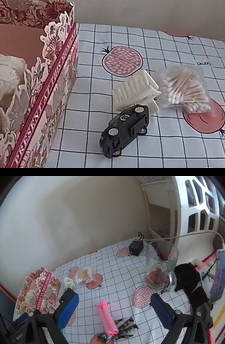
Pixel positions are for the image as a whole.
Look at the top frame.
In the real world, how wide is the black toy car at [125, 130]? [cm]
Something like 3.3 centimetres.
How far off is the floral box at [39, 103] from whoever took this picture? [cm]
18.3 centimetres, roughly.
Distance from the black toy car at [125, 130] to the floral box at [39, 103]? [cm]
About 9.9 centimetres.
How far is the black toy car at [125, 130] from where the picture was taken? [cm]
Somewhere near 24.1 centimetres.
